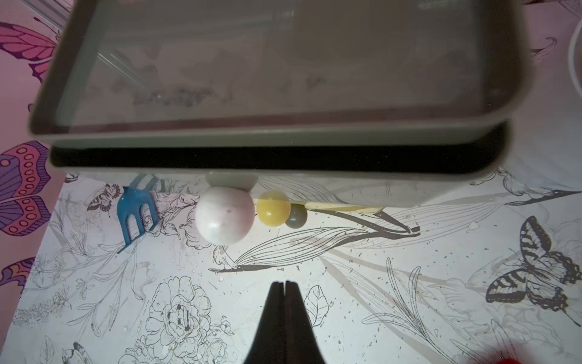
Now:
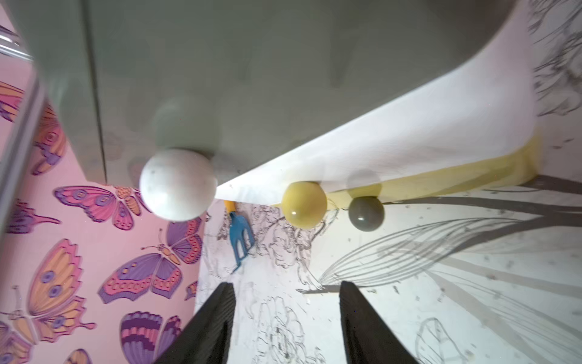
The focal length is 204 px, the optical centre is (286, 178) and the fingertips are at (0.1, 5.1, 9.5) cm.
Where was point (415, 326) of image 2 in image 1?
[306, 290]
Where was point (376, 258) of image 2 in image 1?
[288, 246]
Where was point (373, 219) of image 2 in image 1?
[300, 220]
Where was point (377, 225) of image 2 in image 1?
[301, 225]
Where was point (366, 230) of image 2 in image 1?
[294, 227]
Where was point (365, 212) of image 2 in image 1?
[297, 215]
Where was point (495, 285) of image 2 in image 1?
[351, 265]
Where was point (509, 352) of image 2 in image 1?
[350, 300]
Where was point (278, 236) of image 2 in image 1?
[193, 218]
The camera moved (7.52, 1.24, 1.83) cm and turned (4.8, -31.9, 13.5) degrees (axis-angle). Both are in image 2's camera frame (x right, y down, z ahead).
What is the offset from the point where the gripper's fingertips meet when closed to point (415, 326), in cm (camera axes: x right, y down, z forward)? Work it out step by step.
Same point in image 1: (306, 290)
Lens distortion: small
Without the rotation = (306, 290) rotated by (-4.8, 31.9, -13.5) degrees = (491, 327)
Shift in x = 491 - 415 = 76 px
Pixels from centre = 491 - 286 = 205 px
Depth = (focal length * move right - pixels from centre * move ahead) / shift = (204 * 7.52 - 205 * 1.83) / 76 = (1534.08 - 375.15) / 76 = 1158.93 / 76 = 15.2 cm
Right of the camera: about 9.6 cm
Down from the camera: about 10.2 cm
From the fingertips = (right, down, depth) - fingertips = (9.6, 10.2, 15.2) - (0.1, 5.1, 9.5) = (9.5, 5.1, 5.7) cm
Would the fingertips close on that exact spot? no
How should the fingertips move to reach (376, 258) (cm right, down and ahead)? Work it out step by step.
Same point in image 1: (288, 246)
Lens distortion: small
Without the rotation = (288, 246) rotated by (-4.8, 31.9, -13.5) degrees = (442, 264)
Shift in x = 442 - 376 = 66 px
Pixels from centre = 442 - 286 = 156 px
Depth = (focal length * move right - pixels from centre * move ahead) / shift = (204 * 7.52 - 156 * 1.83) / 66 = (1534.08 - 285.48) / 66 = 1248.6 / 66 = 18.9 cm
Right of the camera: about 8.3 cm
Down from the camera: about 6.8 cm
From the fingertips = (right, down, depth) - fingertips = (8.3, 6.8, 18.9) - (0.1, 5.1, 9.5) = (8.2, 1.7, 9.4) cm
Would the fingertips close on that exact spot? no
